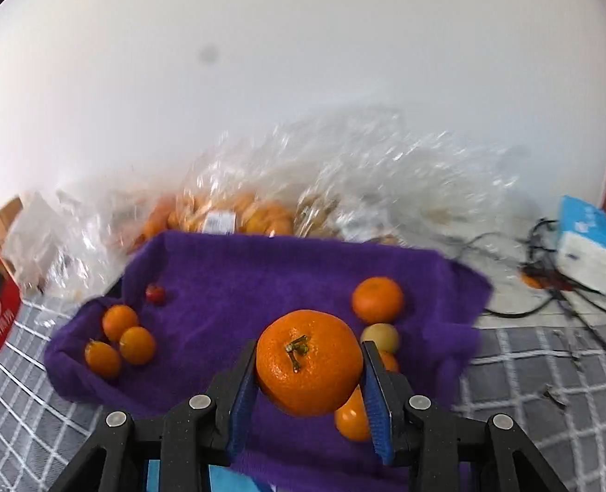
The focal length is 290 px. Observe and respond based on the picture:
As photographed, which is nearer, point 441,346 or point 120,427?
point 120,427

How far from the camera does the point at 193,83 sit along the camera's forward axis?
0.361 meters

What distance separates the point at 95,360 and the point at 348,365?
216 mm

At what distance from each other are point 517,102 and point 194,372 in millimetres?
492

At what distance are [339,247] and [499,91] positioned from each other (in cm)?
31.3

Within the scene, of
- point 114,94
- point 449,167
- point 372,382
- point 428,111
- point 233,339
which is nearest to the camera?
point 372,382

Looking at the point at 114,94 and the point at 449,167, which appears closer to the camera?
the point at 449,167

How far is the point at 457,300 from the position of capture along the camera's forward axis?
20.2 centimetres

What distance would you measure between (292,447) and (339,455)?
0.030 meters

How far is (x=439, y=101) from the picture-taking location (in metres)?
0.311

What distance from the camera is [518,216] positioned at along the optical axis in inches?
13.88

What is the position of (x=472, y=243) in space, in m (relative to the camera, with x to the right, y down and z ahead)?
(0.192, -0.007, 0.286)

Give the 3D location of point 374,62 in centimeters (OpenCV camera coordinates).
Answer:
(8.8, -23.8, 30.5)

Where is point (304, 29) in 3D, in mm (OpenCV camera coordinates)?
(0, -286, 295)

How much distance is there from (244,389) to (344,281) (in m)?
0.193

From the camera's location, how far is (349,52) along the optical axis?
0.304 m

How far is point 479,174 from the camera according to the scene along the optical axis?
0.893ft

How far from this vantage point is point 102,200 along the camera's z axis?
35.9 cm

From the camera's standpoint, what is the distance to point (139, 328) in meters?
0.210

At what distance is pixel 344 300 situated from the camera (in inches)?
9.72

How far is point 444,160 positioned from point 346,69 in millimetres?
170

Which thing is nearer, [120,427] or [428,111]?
[120,427]

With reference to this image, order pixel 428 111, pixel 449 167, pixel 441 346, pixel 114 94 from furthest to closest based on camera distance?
1. pixel 114 94
2. pixel 428 111
3. pixel 449 167
4. pixel 441 346
